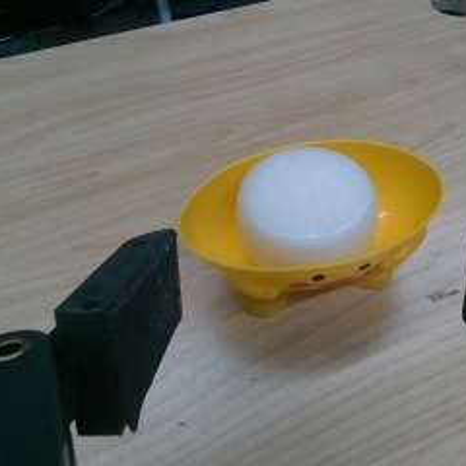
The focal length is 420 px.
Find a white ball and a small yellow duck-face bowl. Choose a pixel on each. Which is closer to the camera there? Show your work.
White ball: at (307, 204), depth ≈ 18.6 cm
Small yellow duck-face bowl: at (406, 177), depth ≈ 22.1 cm
Comparison: 18.6 < 22.1
Answer: white ball
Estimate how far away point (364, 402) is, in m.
0.198
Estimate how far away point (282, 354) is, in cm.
21.2
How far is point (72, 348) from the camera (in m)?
0.067
